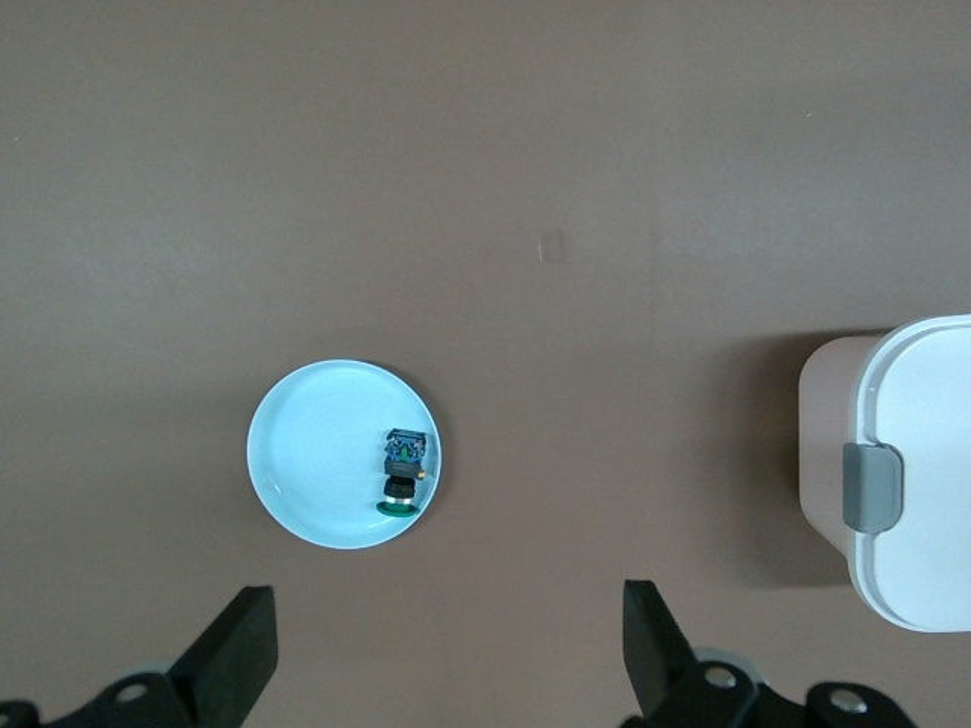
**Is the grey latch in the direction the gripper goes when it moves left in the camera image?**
No

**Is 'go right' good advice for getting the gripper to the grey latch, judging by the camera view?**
Yes

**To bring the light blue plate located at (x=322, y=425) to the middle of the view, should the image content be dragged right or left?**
Right

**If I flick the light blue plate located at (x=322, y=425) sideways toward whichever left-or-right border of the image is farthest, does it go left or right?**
Right

